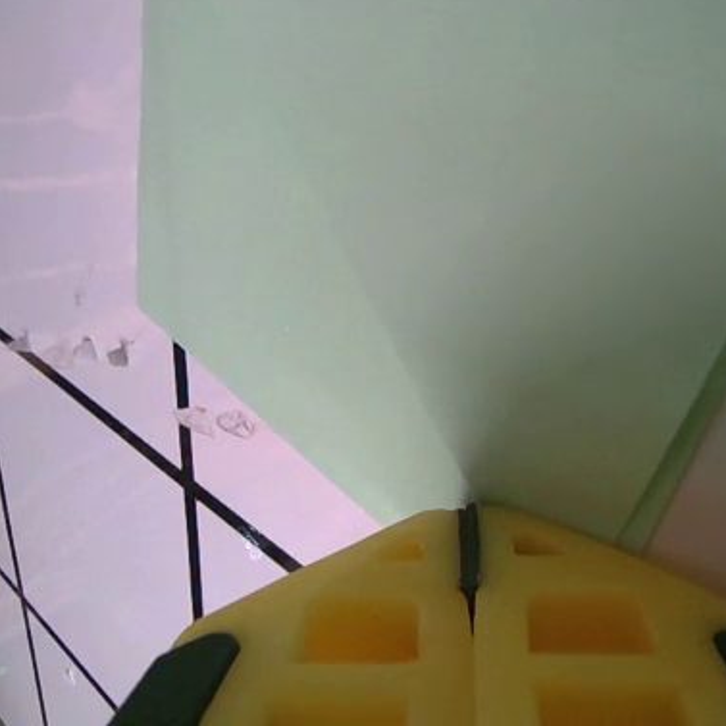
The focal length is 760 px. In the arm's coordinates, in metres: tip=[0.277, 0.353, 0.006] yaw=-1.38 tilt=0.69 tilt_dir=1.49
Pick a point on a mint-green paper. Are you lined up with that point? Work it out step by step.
Mint-green paper: at (503, 72)
Where the gripper would land if it went straight down: (484, 544)
Offset right in the picture ≈ 0.004 m
Offset up in the picture ≈ 0.057 m
Picture right, in the arm's axes = (cos(yaw), sin(yaw)) = (cos(-1.38), sin(-1.38)) = (0.190, -0.982)
Picture up, in the arm's axes = (-sin(yaw), cos(yaw)) = (0.982, 0.190)
Move = offset right × picture right + offset up × picture up = 0.004 × (0.190, -0.982) + 0.057 × (0.982, 0.190) = (0.057, 0.007) m
Target = tip + move = (0.277, 0.353) + (0.057, 0.007) = (0.334, 0.360) m
Distance to move = √(0.057² + 0.007²) = 0.057 m
Lined up (within 0.02 m)? 0.057 ≥ 0.02, so no
